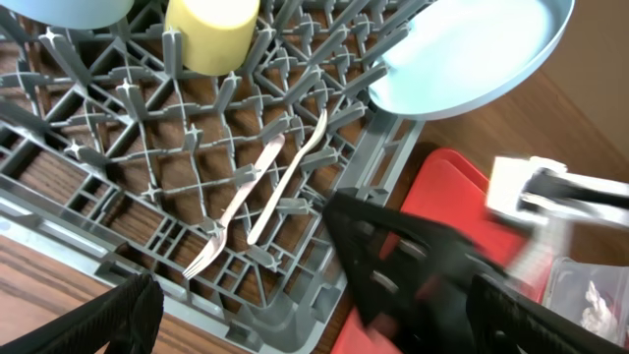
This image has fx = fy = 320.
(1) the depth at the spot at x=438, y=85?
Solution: 30.5 cm.
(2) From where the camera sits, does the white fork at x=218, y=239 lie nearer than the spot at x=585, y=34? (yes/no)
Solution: Yes.
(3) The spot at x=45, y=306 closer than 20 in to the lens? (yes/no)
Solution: Yes.
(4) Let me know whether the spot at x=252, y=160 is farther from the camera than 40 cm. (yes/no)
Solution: No.
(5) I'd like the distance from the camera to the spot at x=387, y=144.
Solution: 32.7 cm.
